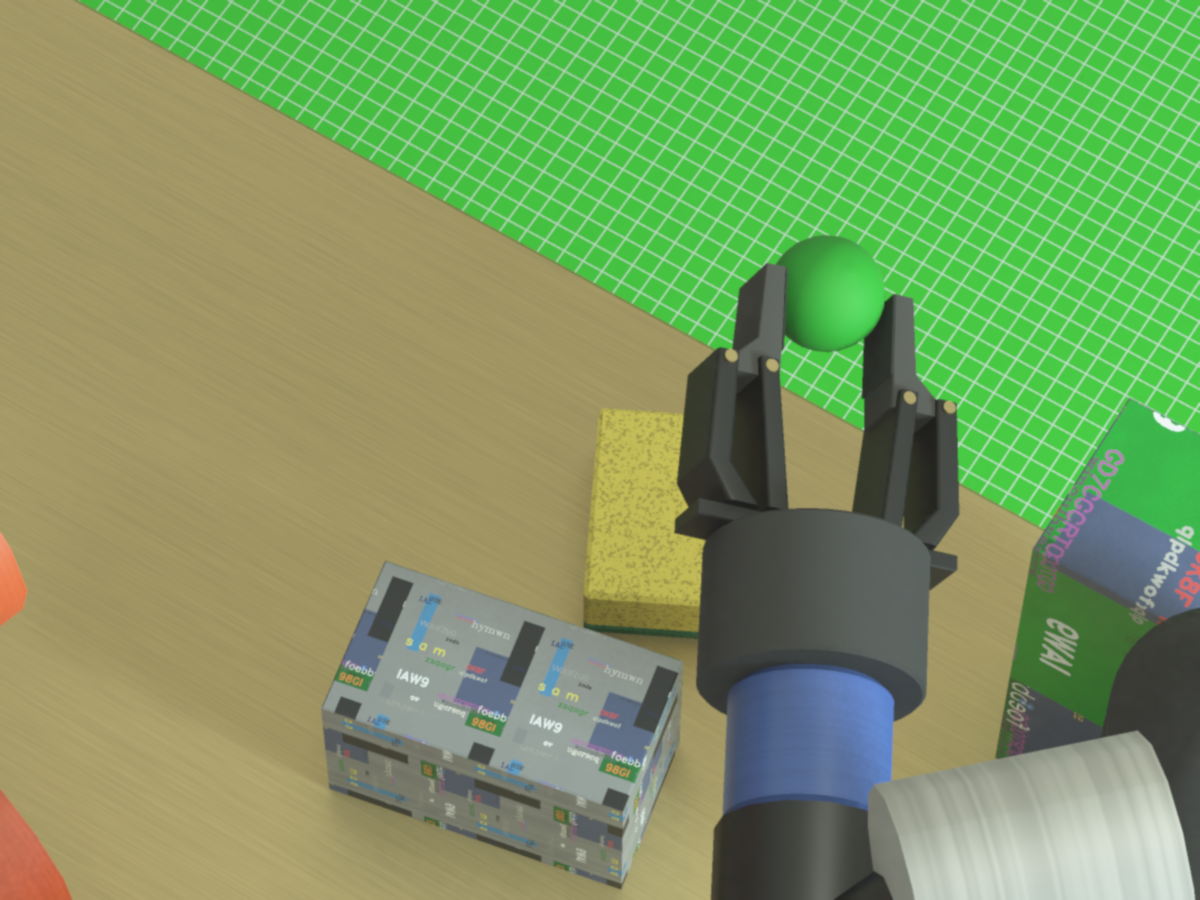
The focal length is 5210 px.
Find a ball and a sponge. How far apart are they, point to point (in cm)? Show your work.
Ball: pixel (831, 293), depth ≈ 175.0 cm
Sponge: pixel (638, 531), depth ≈ 209.6 cm
Offset in the image plane ≈ 10.6 cm
Depth offset = 209.6 - 175.0 = 34.6 cm
Straight-line distance = sqrt(offset in the image plane^2 + depth offset^2) = sqrt(10.6^2 + 34.6^2) = 36.2 cm
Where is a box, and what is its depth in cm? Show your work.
Pixel: (502, 724)
Edges: (339, 667), (664, 779)
Size in the image = sqrt((664 - 339)^2 + (779 - 667)^2) = 344 px
Physical size ≈ 14.0 cm
Distance = focal length * physical size / size in the image = 5210 * 14.0 / 344 = 212.0 cm
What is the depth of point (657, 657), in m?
2.020
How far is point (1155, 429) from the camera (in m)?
1.940
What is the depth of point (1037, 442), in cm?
285.0
